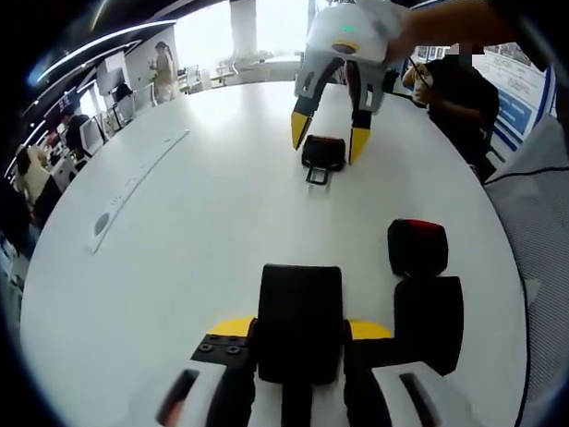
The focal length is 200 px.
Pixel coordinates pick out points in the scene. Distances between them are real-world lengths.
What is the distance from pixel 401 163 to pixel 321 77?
154 mm

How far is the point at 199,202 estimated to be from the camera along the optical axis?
19.7 cm

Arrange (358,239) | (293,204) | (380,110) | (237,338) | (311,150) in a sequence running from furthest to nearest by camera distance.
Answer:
(380,110) > (311,150) > (293,204) > (358,239) > (237,338)

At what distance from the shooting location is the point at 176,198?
20.6 centimetres

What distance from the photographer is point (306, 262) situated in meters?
0.147

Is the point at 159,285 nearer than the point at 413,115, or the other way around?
the point at 159,285

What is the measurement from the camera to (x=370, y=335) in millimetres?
73

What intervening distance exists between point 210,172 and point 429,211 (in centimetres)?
26.5

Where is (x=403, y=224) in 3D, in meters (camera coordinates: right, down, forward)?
(0.094, 0.007, 0.134)

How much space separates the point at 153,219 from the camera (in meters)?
0.188

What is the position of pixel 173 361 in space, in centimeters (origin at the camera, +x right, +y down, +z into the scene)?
(-8.5, 10.7, 9.5)

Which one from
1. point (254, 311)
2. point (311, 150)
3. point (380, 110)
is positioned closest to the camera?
point (254, 311)

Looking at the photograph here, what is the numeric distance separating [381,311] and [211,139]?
335 mm

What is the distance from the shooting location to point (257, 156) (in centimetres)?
24.6

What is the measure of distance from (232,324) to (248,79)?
377.7 cm

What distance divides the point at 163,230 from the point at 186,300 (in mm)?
85

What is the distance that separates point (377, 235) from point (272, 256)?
0.093m

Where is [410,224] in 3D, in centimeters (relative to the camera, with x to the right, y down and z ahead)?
(9.9, 0.7, 13.1)

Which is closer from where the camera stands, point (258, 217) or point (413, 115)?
point (258, 217)

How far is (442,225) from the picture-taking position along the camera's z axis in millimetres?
158

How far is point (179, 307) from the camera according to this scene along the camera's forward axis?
0.125m

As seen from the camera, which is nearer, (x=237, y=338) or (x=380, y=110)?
(x=237, y=338)

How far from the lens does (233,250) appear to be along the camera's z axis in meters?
0.158
